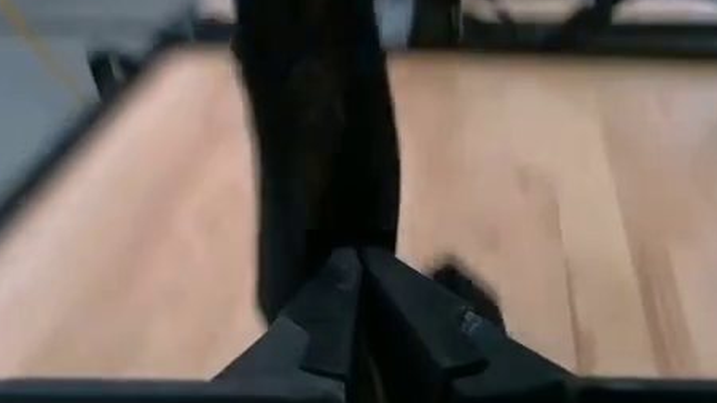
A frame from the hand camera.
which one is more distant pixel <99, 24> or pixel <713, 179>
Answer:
pixel <99, 24>
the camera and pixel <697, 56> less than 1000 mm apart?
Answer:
Yes
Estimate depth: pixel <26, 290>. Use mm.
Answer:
427
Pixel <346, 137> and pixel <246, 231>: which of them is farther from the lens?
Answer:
pixel <246, 231>
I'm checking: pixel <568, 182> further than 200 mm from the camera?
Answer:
Yes
